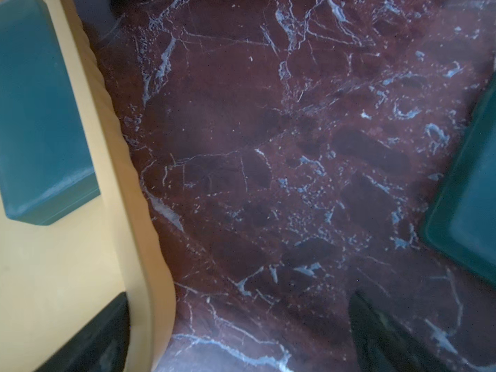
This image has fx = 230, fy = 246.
How far to go forward till I'm level with the yellow bin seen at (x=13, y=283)?
(A) 9.4 cm
(B) 2.7 cm
(C) 1.5 cm
(D) 5.1 cm
=> (D) 5.1 cm
With respect to the gripper, is the yellow bin located on the left or on the right?
(A) right
(B) left
=> (B) left
